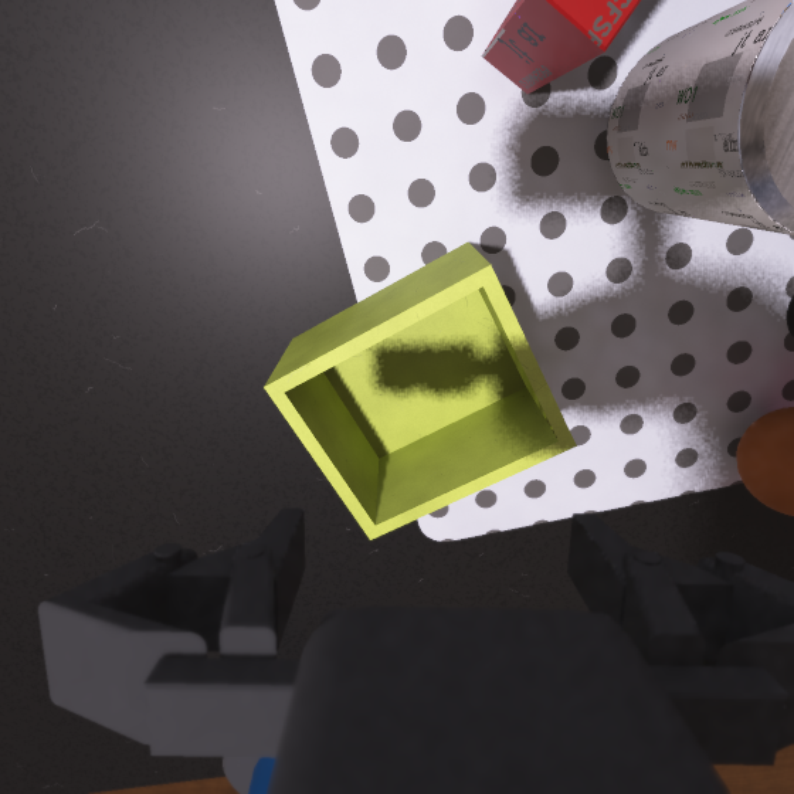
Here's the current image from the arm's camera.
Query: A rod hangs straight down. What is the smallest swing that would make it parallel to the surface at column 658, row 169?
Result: 0 deg
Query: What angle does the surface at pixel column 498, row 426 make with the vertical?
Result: 0 deg
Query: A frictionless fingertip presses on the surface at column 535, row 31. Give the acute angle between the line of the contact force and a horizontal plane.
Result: 0 deg
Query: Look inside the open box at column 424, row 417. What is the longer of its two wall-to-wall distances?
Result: 8.9 centimeters
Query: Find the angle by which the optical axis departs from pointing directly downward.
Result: 23 deg
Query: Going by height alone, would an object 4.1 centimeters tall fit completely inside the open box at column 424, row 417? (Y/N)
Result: Y
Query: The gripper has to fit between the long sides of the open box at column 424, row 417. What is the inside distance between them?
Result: 7.5 centimeters
